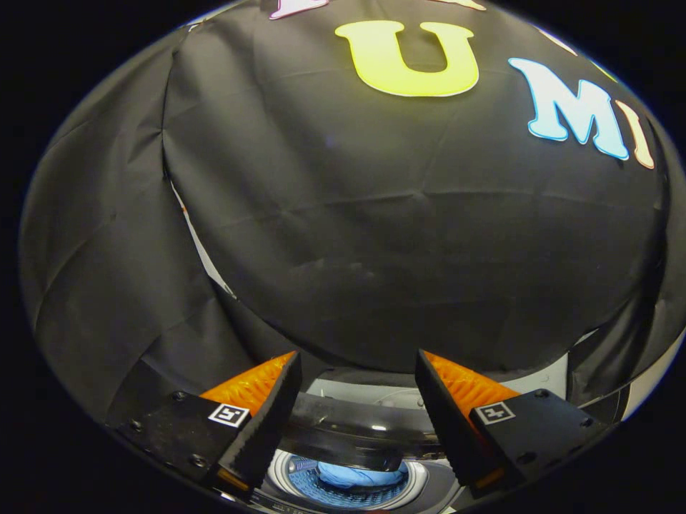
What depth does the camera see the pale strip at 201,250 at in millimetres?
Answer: 573 millimetres
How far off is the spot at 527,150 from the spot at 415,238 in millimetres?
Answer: 396 millimetres
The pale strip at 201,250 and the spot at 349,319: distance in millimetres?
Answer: 534 millimetres
